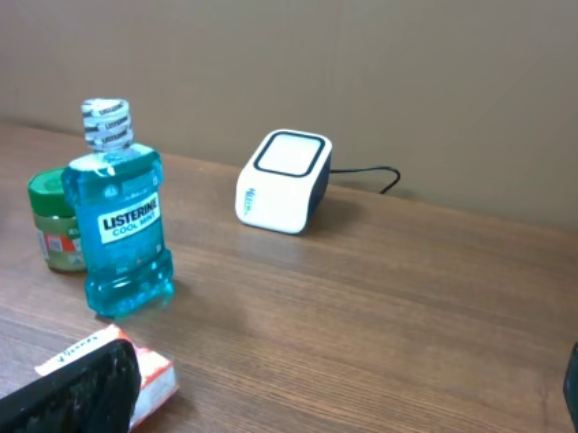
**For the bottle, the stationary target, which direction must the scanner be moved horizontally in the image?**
left

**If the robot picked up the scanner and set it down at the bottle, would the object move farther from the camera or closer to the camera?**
closer

